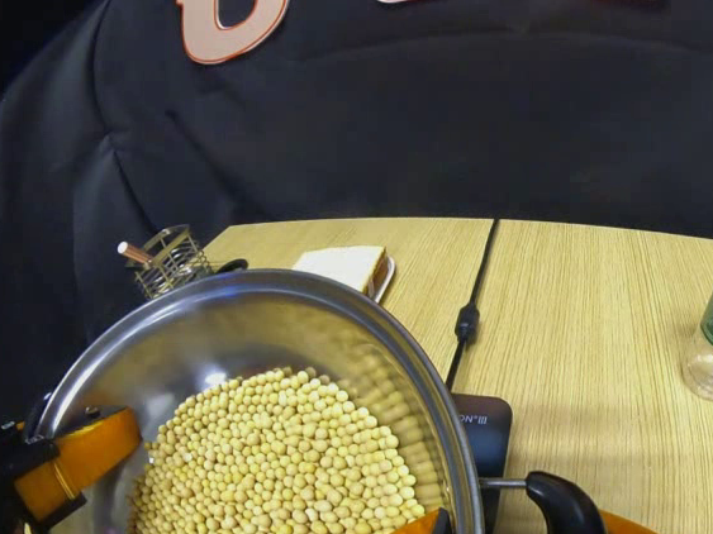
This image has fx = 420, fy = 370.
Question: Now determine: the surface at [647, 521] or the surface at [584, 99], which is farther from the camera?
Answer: The surface at [584, 99]

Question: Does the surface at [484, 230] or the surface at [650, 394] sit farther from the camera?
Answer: The surface at [484, 230]

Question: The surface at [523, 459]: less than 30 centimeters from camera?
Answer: Yes

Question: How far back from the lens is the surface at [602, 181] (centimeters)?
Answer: 45.9 centimeters

